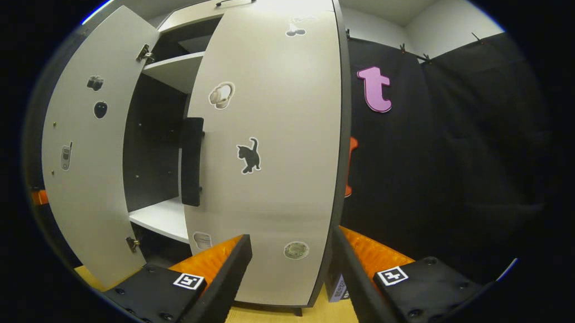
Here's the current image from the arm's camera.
(1) What depth does the camera see the surface at (427, 135) at?
A: 55.2 centimeters
B: 37.6 centimeters
C: 80.9 centimeters
D: 25.7 centimeters
Solution: C
(2) The surface at (313, 192) is how far from the camera?
A: 47.6 centimeters
B: 26.9 centimeters
Solution: B
(3) Give the depth of the surface at (334, 77) relative to the camera.
A: 52.7 centimeters
B: 26.3 centimeters
Solution: B
(4) Compute the depth of the surface at (256, 130) in camera coordinates.
A: 54.1 centimeters
B: 26.2 centimeters
Solution: B
(5) So which is further, the surface at (298, 211) or the surface at (371, 113)?
A: the surface at (298, 211)
B: the surface at (371, 113)
Solution: B
(6) Could you work out the distance between the surface at (334, 77) and the surface at (256, 130)?
A: 29.9 centimeters
B: 16.6 centimeters
C: 53.9 centimeters
D: 9.2 centimeters
Solution: B
(7) how far the surface at (298, 211) from the surface at (427, 135)
A: 100.9 centimeters
B: 53.2 centimeters
Solution: A
